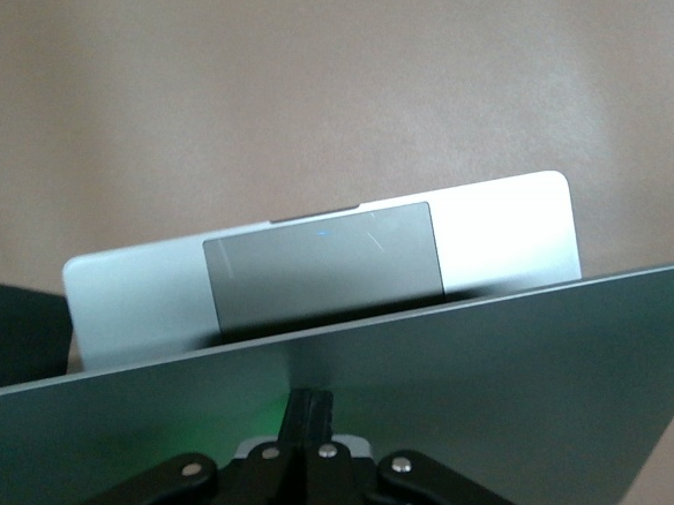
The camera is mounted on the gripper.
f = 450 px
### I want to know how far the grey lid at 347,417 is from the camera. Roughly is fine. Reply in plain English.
I'd estimate 175 mm.

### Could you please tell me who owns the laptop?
Sorry, the photo can't tell me that.

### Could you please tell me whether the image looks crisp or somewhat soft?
Somewhat soft and grainy.

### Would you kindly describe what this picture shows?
An open silver-grey laptop is seen from above and behind its screen on a plain brownish surface, with a black gripper at the bottom edge and a dark object at the left.

